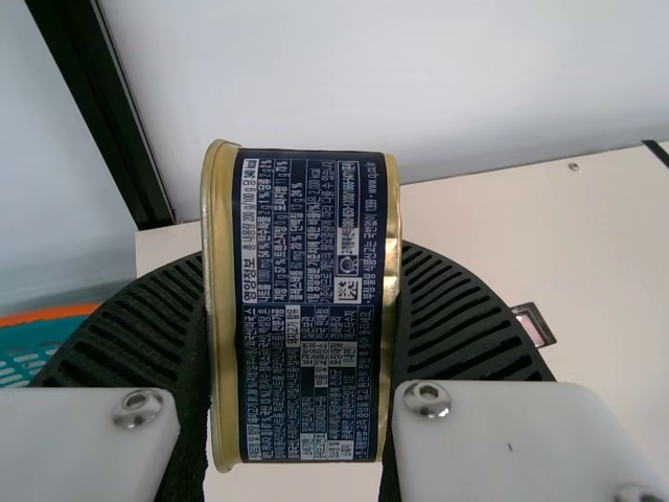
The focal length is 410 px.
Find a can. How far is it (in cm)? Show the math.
Position in the image: (308, 303)
Endpoints: (297, 150), (310, 461)
Size in pixels = √((310 − 297)² + (461 − 150)²) = 311 px
Real size ≈ 8.2 cm
Distance from the camera = focal length × real size ÷ size in pixels = 410 × 8.2 ÷ 311 = 10.8 cm
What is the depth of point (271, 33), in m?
0.414
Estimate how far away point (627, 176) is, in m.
0.602
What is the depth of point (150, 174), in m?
0.437
